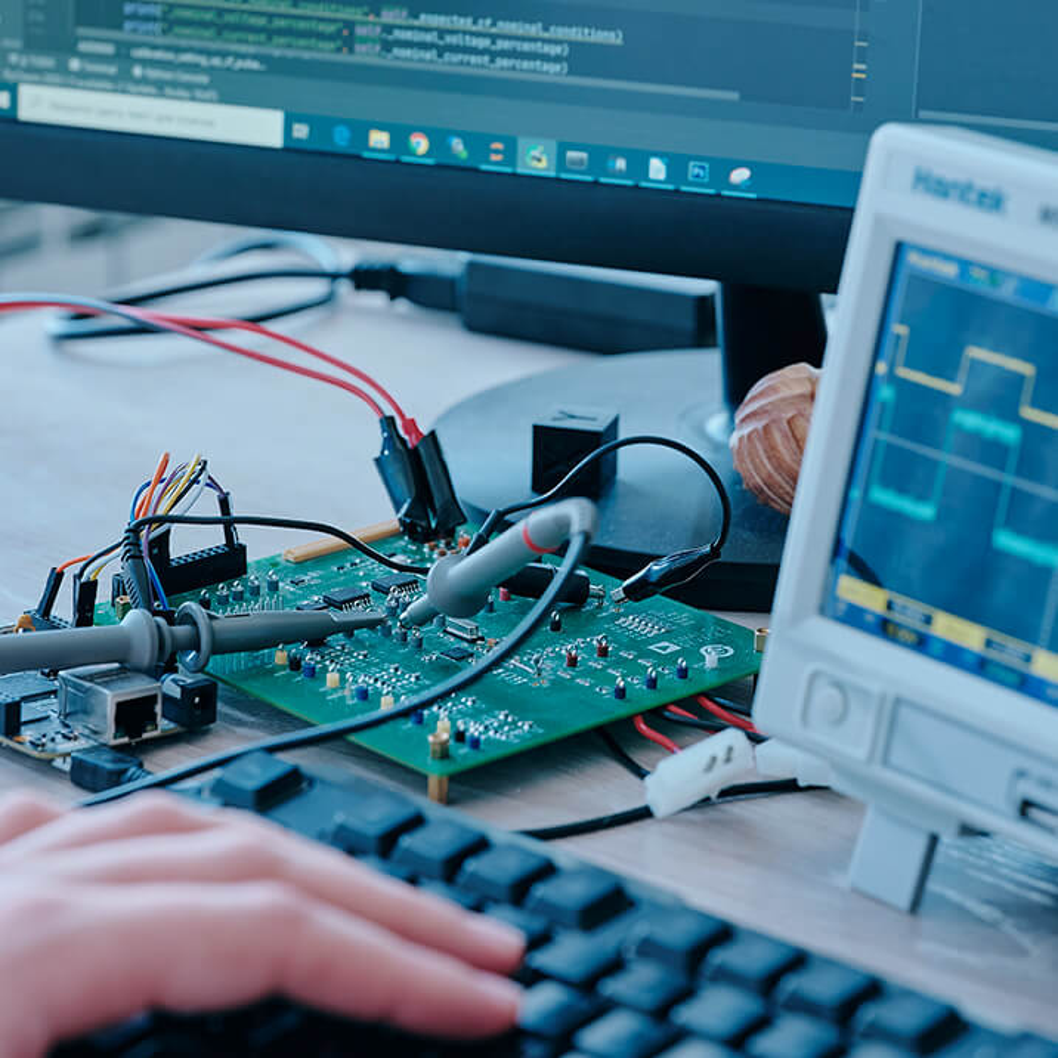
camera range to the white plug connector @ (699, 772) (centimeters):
60.1
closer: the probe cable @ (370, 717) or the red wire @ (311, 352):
probe cable
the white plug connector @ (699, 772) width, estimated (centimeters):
1.2
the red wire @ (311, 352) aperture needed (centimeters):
0.3
